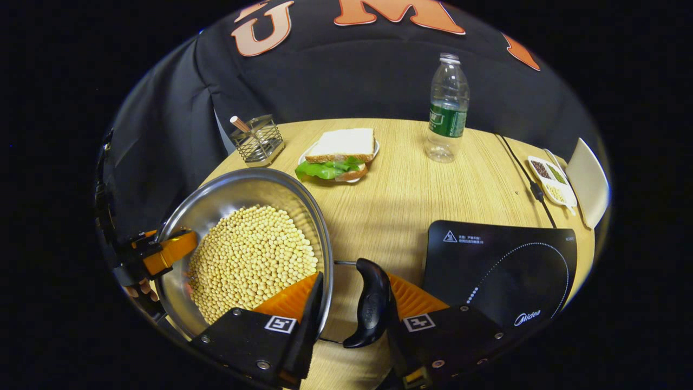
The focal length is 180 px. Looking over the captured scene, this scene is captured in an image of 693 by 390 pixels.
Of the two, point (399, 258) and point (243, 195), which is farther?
point (243, 195)

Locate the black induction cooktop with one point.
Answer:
(503,265)

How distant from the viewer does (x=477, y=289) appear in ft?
0.331

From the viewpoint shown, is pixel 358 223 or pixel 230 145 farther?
pixel 230 145

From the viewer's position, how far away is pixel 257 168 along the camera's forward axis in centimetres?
20.6

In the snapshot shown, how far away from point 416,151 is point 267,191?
0.294 m

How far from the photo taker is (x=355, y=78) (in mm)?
396

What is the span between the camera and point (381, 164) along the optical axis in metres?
0.318

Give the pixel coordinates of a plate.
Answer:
[376,149]

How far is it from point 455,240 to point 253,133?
391mm

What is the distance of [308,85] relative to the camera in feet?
1.468

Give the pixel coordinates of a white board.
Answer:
(587, 181)

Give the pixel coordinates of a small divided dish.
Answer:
[552, 176]

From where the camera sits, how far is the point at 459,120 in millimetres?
213

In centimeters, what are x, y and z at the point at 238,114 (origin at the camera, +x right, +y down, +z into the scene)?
(-49.3, -43.3, 58.3)

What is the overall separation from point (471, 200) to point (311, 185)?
27.5 cm

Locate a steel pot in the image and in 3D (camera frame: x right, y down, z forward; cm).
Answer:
[238, 189], at (-16.0, -1.4, 22.0)

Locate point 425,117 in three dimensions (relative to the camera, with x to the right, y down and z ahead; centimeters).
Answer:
(25.0, -29.2, 45.6)

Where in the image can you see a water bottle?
(446,108)

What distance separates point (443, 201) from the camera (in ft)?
0.773

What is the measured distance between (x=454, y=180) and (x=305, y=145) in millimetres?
351

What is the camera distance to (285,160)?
0.380m

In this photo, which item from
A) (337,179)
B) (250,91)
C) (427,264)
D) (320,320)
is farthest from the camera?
(250,91)
